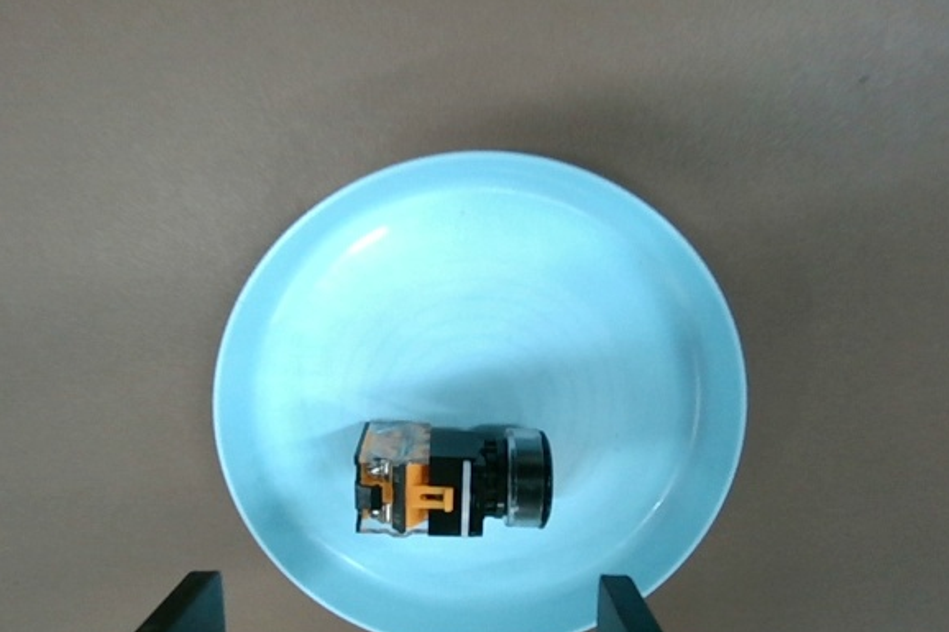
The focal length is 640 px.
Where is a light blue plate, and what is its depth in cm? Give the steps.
Location: (462, 288)
Edge pixels: (214, 402), (744, 402)
Apparent span = 744 - 214 = 530 px
True span ≈ 18.3 cm
Distance = focal length × true span / apparent span = 640 × 18.3 / 530 = 22.1 cm
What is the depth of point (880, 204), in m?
0.218
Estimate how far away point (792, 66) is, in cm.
20.6
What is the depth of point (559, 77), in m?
0.207
